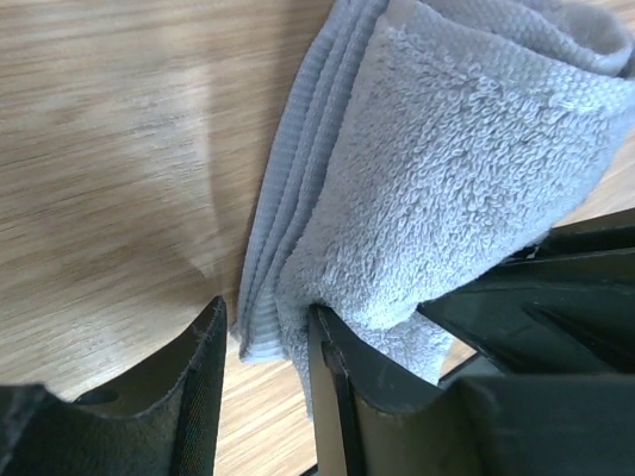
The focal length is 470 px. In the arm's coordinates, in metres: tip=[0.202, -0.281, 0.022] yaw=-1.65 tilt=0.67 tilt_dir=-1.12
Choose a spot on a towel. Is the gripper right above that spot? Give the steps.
Towel: pixel (479, 100)
Spot straight below the gripper: (270, 309)
Gap right in the image: about 0.027 m
Gap up in the image: about 0.070 m
Image right, in the arm's axes = (cos(yaw), sin(yaw)) = (cos(-1.65), sin(-1.65)) = (-0.079, -0.997)
Image up, in the arm's axes = (-sin(yaw), cos(yaw)) = (0.997, -0.079)
Move = gap right * image right + gap up * image up = 0.027 * (-0.079, -0.997) + 0.070 * (0.997, -0.079) = (0.068, -0.032) m
Target = tip + move = (0.202, -0.281) + (0.068, -0.032) = (0.270, -0.313) m
Distance to move = sqrt(0.068^2 + (-0.032)^2) = 0.075 m
Lined up (within 0.02 m)? 0.075 >= 0.02, so no
